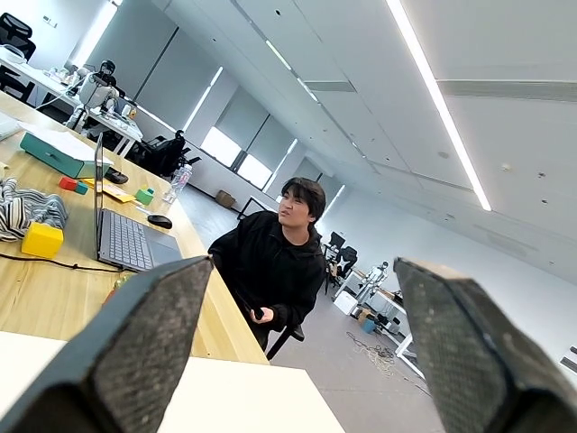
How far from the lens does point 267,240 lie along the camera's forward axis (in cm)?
117.7

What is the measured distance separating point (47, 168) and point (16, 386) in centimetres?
85.6

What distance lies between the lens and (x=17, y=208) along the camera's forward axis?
1.761ft

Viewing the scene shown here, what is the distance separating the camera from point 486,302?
0.06 metres

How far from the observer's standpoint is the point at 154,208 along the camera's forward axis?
1.18 meters

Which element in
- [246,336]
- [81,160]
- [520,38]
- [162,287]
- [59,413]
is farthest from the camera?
[520,38]

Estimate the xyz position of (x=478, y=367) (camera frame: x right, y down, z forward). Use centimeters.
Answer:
(3.6, 2.6, 5.5)

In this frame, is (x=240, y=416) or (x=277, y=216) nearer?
(x=240, y=416)

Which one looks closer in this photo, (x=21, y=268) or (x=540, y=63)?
(x=21, y=268)

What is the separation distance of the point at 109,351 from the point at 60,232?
0.68 m

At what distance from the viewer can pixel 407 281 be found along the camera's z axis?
8.5cm

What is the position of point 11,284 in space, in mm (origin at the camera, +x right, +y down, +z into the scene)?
(-459, 74, 433)

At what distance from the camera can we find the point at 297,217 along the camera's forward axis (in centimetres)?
110.2

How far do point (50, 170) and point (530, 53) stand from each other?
2.44 metres

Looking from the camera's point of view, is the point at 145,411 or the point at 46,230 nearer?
the point at 145,411

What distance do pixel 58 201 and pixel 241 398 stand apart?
0.65 metres

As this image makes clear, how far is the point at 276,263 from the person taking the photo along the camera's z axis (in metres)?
1.15

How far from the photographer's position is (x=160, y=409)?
0.215 feet

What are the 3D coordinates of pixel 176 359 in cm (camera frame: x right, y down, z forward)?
(-3.2, 3.2, 7.2)

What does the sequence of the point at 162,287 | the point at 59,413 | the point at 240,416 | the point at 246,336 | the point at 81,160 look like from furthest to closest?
the point at 81,160, the point at 246,336, the point at 240,416, the point at 162,287, the point at 59,413

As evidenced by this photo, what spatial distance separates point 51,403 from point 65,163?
1.17 m

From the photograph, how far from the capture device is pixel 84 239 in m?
0.67

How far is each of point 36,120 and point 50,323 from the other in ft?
4.16
